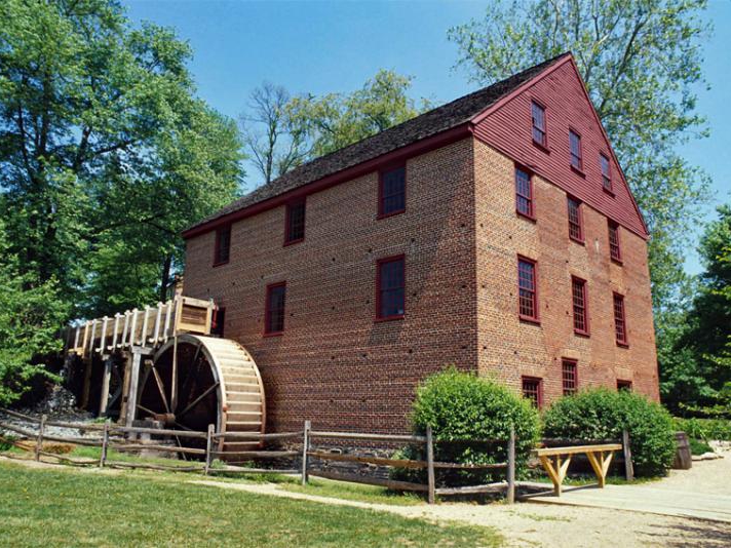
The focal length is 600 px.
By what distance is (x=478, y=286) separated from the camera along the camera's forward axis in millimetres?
13396

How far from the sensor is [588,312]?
1768 cm

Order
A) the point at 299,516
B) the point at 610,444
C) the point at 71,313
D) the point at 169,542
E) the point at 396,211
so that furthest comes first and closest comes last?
the point at 71,313 > the point at 396,211 > the point at 610,444 > the point at 299,516 > the point at 169,542

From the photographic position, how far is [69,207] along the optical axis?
24657 millimetres

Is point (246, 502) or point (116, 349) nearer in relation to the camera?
point (246, 502)

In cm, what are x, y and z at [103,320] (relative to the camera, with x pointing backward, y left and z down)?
(-2198, 952, 170)

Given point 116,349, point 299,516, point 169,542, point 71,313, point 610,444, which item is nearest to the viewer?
point 169,542

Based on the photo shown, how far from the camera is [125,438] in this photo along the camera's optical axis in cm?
1839

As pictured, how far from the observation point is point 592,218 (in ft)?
63.1

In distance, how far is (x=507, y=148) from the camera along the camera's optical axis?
616 inches

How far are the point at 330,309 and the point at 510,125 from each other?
693cm

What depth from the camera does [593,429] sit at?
1343 centimetres

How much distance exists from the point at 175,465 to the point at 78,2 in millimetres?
23634

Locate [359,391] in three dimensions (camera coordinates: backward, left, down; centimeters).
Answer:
(-1500, 14, 293)

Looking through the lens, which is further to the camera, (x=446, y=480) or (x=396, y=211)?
(x=396, y=211)

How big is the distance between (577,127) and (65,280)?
71.2 ft

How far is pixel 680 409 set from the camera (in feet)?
112

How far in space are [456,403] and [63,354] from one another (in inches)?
782

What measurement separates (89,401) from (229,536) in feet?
70.6

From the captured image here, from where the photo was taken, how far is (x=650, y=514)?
29.3ft

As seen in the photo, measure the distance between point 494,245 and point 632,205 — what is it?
10.8 m

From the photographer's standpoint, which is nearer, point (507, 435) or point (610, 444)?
point (507, 435)

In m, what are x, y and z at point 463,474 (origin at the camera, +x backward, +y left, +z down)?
(-10.84, -1.77, 3.62)
